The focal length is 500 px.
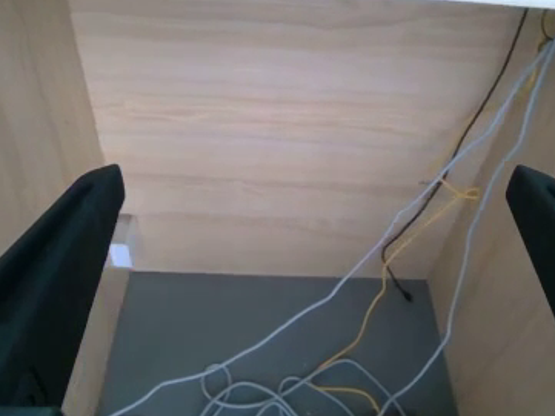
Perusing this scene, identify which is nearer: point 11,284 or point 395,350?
point 11,284

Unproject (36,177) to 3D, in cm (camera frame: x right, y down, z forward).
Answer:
(-31.8, -4.0, 70.7)

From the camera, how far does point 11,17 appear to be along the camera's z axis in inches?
24.67

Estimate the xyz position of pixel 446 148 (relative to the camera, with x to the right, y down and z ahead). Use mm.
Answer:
(322, -112, 988)

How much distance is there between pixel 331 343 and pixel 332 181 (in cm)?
37.3

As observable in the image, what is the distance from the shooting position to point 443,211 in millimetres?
1105

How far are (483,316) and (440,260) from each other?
0.727ft

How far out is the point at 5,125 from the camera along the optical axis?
0.621 metres

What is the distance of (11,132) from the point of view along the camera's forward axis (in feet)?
2.085

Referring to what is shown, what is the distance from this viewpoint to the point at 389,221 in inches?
44.79

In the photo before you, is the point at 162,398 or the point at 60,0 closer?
the point at 60,0

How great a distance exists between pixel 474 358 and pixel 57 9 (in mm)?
953

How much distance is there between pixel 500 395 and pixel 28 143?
87.1 centimetres

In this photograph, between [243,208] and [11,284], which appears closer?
[11,284]

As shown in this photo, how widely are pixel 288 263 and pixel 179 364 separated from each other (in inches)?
13.10

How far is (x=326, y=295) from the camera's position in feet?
4.089

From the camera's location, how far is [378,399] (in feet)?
3.627

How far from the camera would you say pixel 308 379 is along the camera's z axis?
112.0 centimetres

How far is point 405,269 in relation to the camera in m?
1.256

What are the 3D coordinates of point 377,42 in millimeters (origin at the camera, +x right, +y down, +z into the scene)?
(162, -263, 834)

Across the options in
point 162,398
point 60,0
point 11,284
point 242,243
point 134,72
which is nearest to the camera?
point 11,284

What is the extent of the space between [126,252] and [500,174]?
74.2cm

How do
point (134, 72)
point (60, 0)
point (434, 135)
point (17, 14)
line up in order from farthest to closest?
point (434, 135) → point (134, 72) → point (60, 0) → point (17, 14)
